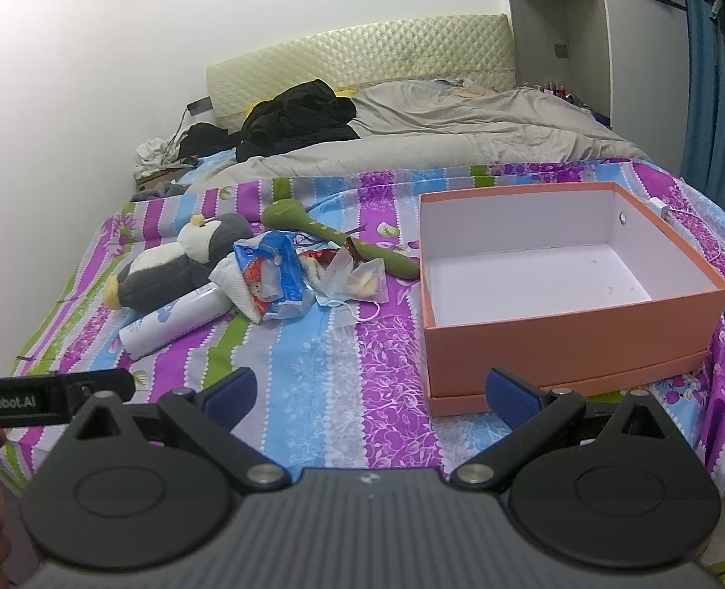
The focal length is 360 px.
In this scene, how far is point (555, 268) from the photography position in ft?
1.635

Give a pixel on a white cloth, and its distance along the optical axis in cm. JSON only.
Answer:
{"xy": [231, 281], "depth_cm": 54.4}

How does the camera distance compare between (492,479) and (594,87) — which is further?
(594,87)

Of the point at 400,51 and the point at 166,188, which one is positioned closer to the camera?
the point at 166,188

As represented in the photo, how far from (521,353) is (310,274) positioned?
36.9 centimetres

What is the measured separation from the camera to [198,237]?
2.011 ft

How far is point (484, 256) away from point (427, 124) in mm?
686

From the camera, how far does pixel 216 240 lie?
61.4cm

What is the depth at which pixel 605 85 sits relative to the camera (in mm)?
1362

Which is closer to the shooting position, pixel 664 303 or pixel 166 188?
pixel 664 303

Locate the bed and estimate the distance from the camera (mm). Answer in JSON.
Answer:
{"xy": [347, 373], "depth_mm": 421}

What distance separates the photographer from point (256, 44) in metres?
1.691

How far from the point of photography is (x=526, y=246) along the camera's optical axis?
21.46 inches

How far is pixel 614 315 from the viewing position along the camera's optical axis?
251 mm

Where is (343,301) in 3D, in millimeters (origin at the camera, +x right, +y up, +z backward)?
(-28, -11, -535)

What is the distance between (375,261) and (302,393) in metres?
0.247

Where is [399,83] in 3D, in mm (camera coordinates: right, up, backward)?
(133, 771, -1145)

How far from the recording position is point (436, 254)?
57.6 centimetres

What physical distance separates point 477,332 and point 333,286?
0.286m
